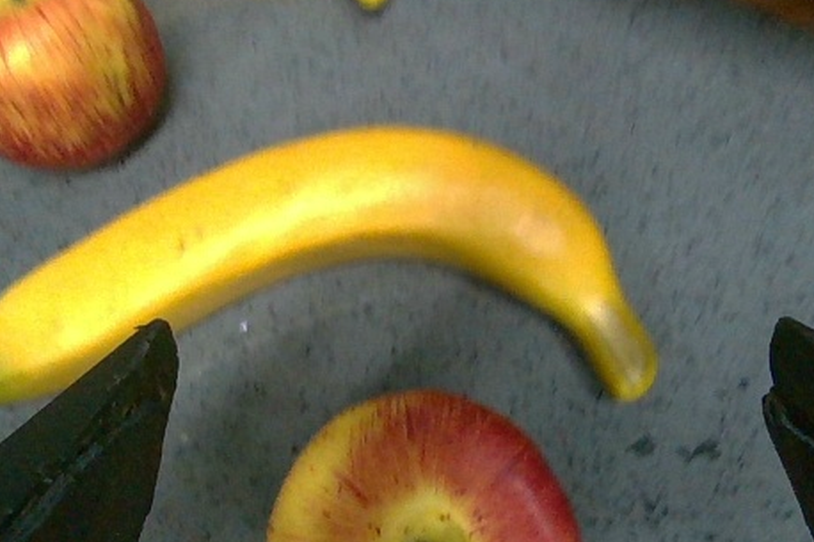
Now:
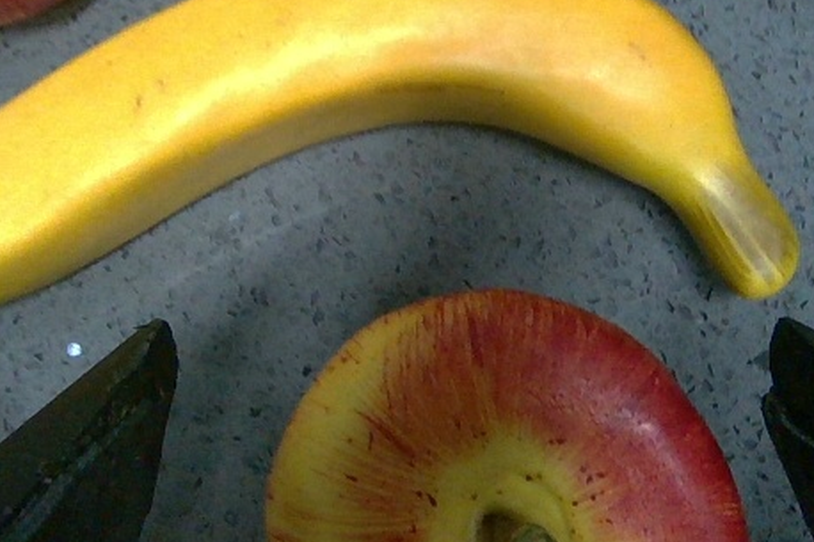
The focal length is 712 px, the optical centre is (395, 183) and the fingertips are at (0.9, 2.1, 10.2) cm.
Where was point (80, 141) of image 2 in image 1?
[138, 272]
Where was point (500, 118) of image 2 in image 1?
[445, 258]
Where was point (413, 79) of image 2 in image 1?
[381, 230]
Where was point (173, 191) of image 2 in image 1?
[199, 306]
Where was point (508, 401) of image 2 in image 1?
[429, 465]
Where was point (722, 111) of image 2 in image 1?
[603, 260]
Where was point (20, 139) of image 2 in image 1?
[93, 269]
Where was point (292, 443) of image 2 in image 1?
[287, 489]
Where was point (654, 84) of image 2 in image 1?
[554, 238]
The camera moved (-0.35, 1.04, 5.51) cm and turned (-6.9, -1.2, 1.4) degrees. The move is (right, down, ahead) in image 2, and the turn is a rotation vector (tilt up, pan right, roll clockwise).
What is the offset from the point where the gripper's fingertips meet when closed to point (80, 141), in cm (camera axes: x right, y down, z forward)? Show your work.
Same point in image 1: (138, 272)
Lens distortion: small
With the camera's turn undone = (138, 272) rotated by (6.9, 1.2, -1.4) degrees = (158, 191)
Disparity in x = 158 − 80 = 78 px
Pixels from centre = 158 − 395 = -237 px
Depth = (focal length × move right − pixels from centre × move ahead) / disparity = (712 × (-0.35) − (-237) × 5.51) / 78 = (-249.2 − (-1305.87)) / 78 = 1056.67 / 78 = 13.5 cm
Right of the camera = (x − centre x) × depth / focal length = (80 − 395) × 13.5 / 712 = -6.0 cm
Down from the camera = (y − centre y) × depth / focal length = (141 − 183) × 13.5 / 712 = -0.8 cm
Offset = (right, down, depth) − fingertips = (-6.0, -0.8, 13.5) − (0.9, 2.1, 10.2) = (-6.9, -2.9, 3.3) cm
Between the fingers? no
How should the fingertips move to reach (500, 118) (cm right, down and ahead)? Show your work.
Same point in image 1: (445, 258)
Lens distortion: small
With the camera's turn undone = (445, 258) rotated by (6.9, 1.2, -1.4) degrees = (460, 171)
Disparity in y = 171 − 118 = 53 px
Pixels from centre = 171 − 183 = -12 px
Depth = (focal length × move down − pixels from centre × move ahead) / disparity = (712 × 1.04 − (-12) × 5.51) / 53 = (740.48 − (-66.12)) / 53 = 806.6 / 53 = 15.2 cm
Right of the camera = (x − centre x) × depth / focal length = (500 − 395) × 15.2 / 712 = 2.2 cm
Down from the camera = (y − centre y) × depth / focal length = (118 − 183) × 15.2 / 712 = -1.4 cm
Offset = (right, down, depth) − fingertips = (2.2, -1.4, 15.2) − (0.9, 2.1, 10.2) = (1.3, -3.5, 5.0) cm
Between the fingers? no
